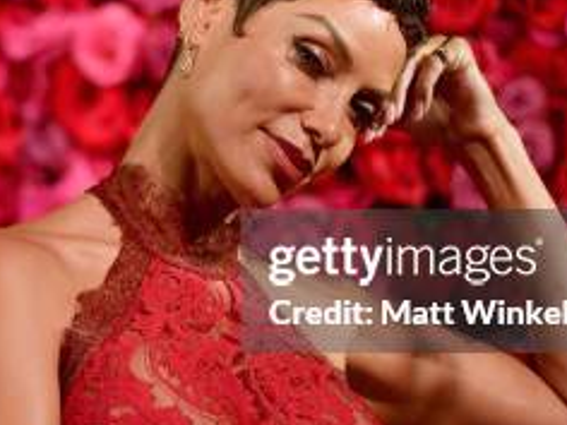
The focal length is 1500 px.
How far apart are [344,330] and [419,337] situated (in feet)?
0.29

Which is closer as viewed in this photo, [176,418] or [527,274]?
[176,418]

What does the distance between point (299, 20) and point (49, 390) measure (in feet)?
1.29

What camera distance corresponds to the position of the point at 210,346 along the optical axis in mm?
1378

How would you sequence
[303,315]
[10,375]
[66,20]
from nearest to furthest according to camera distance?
1. [10,375]
2. [303,315]
3. [66,20]

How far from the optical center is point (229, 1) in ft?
4.49

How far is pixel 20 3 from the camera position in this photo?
2.20m

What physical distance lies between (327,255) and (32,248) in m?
0.38

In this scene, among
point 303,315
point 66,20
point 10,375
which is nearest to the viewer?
point 10,375

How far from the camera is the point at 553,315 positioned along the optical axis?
1.59 m

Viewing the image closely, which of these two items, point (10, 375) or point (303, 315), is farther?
point (303, 315)

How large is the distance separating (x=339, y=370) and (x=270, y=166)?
30 centimetres

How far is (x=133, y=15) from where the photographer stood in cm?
220

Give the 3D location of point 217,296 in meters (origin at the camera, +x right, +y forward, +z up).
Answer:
(-0.06, 1.41, -0.08)

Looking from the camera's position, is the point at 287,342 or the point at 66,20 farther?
the point at 66,20

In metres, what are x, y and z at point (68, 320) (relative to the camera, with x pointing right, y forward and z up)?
(-0.19, 1.32, -0.10)

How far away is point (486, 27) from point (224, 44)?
1.00m

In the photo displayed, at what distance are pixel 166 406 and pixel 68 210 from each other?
0.22 metres

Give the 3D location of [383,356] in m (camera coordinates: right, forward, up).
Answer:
(0.10, 1.61, -0.15)

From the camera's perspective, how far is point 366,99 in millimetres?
1370

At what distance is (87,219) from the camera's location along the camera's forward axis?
139 centimetres

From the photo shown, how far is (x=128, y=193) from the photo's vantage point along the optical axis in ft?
4.59

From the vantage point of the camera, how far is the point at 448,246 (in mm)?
1555
